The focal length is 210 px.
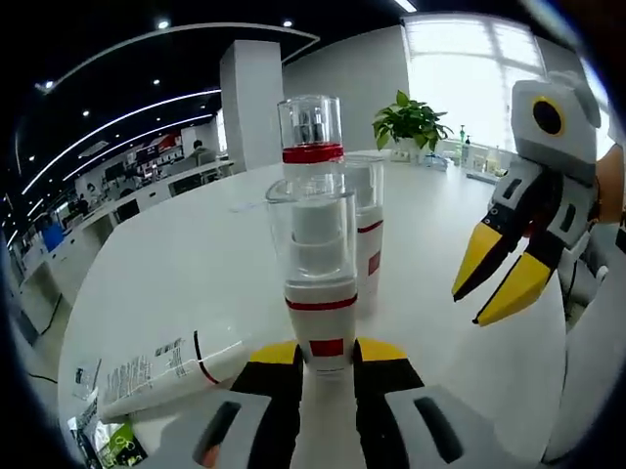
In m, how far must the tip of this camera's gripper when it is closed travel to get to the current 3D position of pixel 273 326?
0.056

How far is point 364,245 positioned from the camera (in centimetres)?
12.7

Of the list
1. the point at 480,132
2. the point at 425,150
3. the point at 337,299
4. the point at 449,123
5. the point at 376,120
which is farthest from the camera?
the point at 449,123

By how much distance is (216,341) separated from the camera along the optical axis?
116 millimetres

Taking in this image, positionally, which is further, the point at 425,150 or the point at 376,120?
the point at 376,120

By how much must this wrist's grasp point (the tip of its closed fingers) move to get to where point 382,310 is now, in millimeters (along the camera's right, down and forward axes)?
(55, 4, 43)

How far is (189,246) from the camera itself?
30.0cm

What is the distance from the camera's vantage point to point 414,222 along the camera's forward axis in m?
0.310

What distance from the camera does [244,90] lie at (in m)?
1.823

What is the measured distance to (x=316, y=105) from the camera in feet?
0.387

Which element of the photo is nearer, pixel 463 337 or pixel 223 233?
pixel 463 337

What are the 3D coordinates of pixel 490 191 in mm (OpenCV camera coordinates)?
(539, -180, 481)

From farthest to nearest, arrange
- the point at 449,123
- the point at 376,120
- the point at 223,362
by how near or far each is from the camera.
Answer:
the point at 449,123 → the point at 376,120 → the point at 223,362

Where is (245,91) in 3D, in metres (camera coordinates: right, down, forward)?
(-0.923, -1.884, 1.843)

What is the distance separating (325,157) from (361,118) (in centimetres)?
262.6

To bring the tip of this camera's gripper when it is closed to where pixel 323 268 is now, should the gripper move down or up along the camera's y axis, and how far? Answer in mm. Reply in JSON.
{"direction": "up", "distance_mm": 42}

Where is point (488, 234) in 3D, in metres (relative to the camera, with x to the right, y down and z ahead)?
(0.097, -0.007, 0.092)

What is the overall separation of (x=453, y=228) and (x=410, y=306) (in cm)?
19.7

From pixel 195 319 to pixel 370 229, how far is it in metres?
0.180

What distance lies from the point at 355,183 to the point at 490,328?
0.168m

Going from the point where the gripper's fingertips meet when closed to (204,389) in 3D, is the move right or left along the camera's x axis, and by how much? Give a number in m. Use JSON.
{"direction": "left", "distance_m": 0.078}

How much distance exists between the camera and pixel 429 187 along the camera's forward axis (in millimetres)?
496

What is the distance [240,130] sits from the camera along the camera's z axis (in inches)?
80.75

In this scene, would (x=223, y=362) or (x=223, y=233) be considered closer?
(x=223, y=362)

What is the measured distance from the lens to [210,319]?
0.547ft

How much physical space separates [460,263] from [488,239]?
0.460ft

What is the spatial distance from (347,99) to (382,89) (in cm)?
52.3
